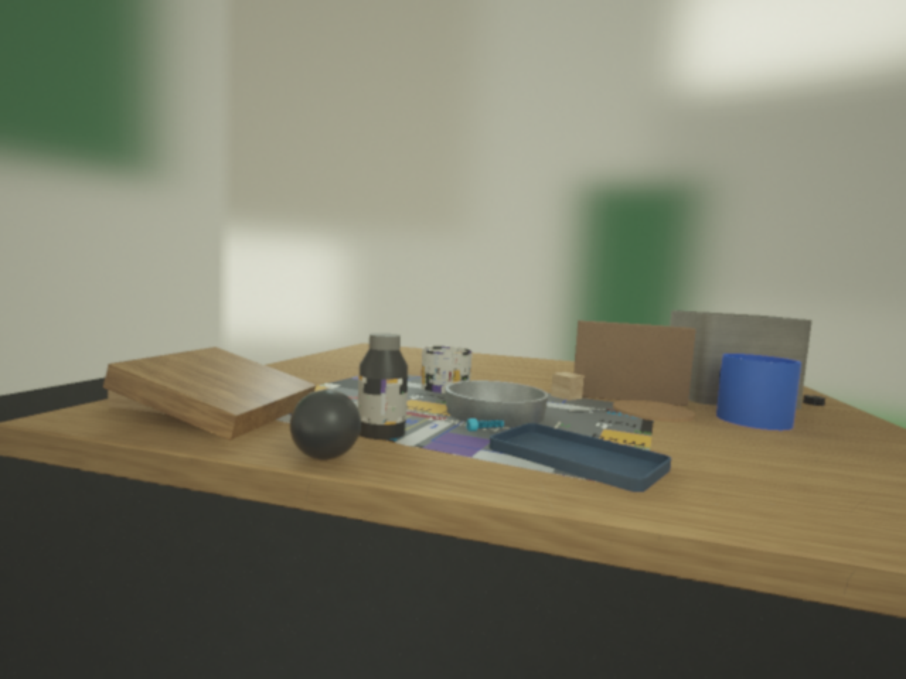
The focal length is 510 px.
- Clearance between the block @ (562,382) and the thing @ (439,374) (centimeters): 11.4
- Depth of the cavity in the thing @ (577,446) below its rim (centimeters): 0.9
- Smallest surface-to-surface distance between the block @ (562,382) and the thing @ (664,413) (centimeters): 4.8
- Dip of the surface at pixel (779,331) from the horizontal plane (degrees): 90
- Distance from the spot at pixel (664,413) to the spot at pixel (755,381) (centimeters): 10.6
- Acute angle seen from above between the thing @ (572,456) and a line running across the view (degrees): 39
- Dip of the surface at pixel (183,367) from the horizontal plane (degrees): 15
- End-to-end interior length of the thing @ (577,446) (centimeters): 13.8
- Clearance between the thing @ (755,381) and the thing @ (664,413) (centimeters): 3.0
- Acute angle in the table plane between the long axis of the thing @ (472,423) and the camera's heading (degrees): 70
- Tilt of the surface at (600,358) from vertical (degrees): 0
